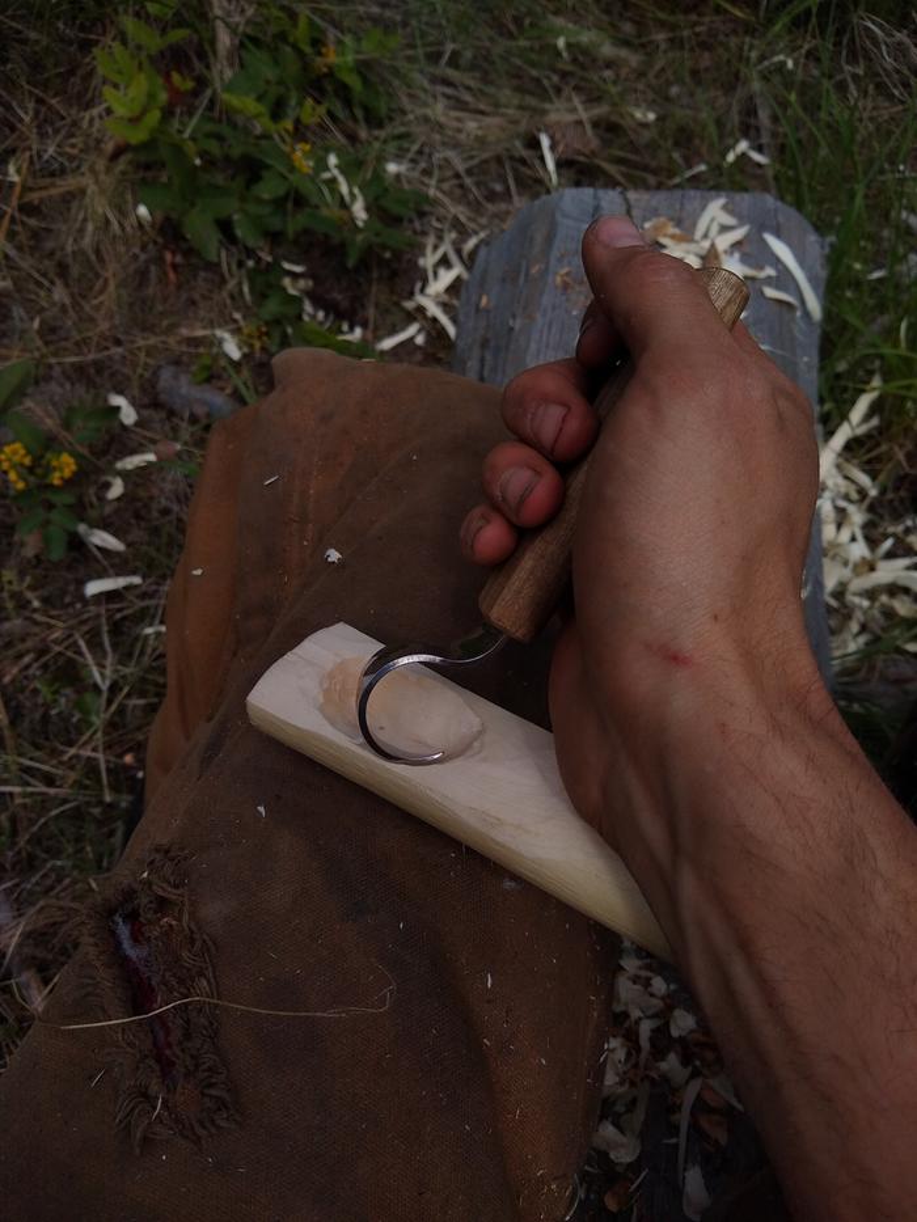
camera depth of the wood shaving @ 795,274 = 21.9 inches
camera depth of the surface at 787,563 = 14.4 inches
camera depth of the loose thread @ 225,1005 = 13.7 inches
